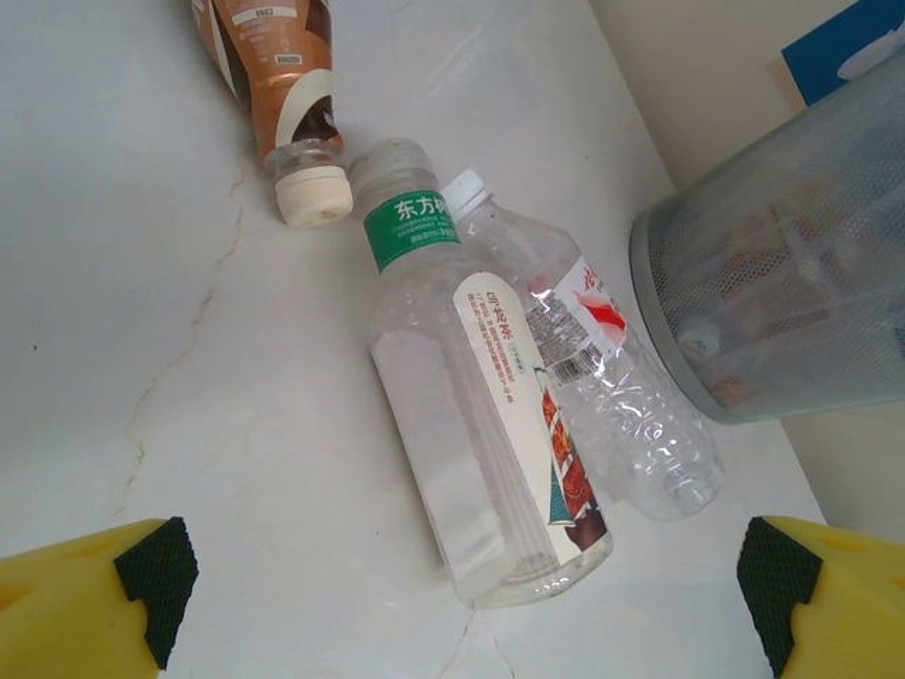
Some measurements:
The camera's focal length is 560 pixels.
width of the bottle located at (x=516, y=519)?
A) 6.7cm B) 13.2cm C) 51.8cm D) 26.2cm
A)
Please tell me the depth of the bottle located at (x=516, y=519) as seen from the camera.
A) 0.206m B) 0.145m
A)
